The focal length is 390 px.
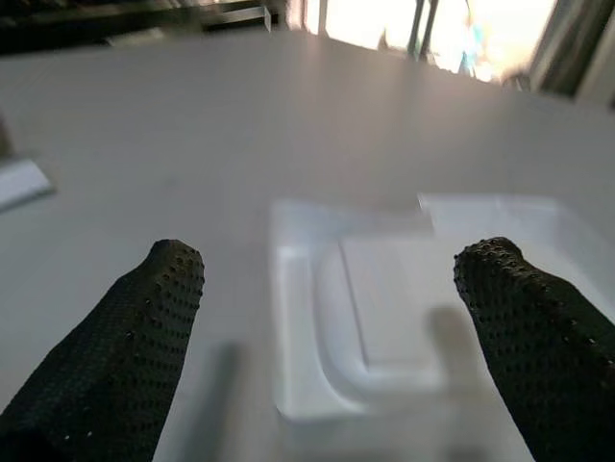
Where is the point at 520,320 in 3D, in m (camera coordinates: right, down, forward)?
(0.042, 0.019, 0.076)

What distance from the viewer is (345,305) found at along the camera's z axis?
5.83 inches

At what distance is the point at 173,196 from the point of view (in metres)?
0.217

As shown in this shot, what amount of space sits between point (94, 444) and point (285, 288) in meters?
0.107

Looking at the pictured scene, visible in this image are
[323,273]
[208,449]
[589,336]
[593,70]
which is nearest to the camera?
[589,336]

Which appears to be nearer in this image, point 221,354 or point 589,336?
point 589,336

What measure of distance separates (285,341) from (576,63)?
1214 mm

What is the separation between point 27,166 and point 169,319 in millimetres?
221

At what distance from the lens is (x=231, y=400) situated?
125 mm

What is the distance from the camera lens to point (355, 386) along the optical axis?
0.414ft

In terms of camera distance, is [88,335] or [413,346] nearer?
[88,335]

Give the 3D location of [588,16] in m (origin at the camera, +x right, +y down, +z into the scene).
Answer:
(0.728, -0.532, 1.007)

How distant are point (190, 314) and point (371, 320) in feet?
0.248

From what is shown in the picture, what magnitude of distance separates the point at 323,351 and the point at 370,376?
0.018 meters

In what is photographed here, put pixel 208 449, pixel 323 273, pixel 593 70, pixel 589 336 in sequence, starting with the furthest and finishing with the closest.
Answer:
pixel 593 70, pixel 323 273, pixel 208 449, pixel 589 336

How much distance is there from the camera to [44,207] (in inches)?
8.12

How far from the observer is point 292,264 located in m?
0.173

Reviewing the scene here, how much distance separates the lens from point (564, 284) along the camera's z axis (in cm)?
7.5

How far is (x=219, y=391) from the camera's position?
12.8 centimetres

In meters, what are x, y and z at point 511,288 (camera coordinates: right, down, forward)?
(0.042, 0.013, 0.079)

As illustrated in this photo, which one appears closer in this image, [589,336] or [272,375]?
[589,336]

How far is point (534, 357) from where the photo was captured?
0.072m

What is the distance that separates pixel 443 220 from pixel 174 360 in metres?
0.164
